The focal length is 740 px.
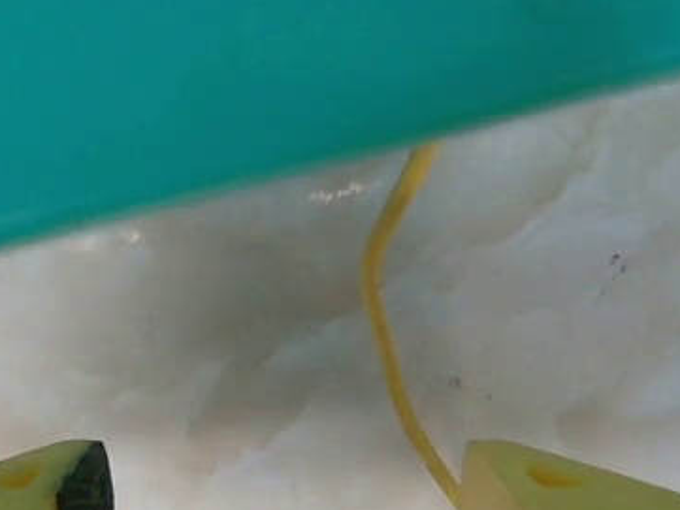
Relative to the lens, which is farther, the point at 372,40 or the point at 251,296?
the point at 251,296

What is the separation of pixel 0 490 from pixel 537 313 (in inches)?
3.94

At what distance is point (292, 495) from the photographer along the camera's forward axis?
0.138 metres

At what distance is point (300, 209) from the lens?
143mm

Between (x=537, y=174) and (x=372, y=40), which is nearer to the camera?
(x=372, y=40)

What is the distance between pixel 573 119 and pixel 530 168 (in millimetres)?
13

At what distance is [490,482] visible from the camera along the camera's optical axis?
85mm

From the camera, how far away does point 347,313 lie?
0.142m

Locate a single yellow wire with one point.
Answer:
(375, 290)

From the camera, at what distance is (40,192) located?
37 millimetres

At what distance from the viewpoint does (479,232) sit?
0.145 m

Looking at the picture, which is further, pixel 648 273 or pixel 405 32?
pixel 648 273

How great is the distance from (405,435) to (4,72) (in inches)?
4.56

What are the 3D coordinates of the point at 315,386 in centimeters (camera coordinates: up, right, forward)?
(-2.4, -0.5, 14.0)

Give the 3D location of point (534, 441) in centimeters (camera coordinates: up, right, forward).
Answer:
(-3.4, 3.5, 14.2)

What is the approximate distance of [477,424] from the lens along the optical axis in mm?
142

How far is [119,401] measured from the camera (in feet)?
0.450

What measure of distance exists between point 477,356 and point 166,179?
0.369ft
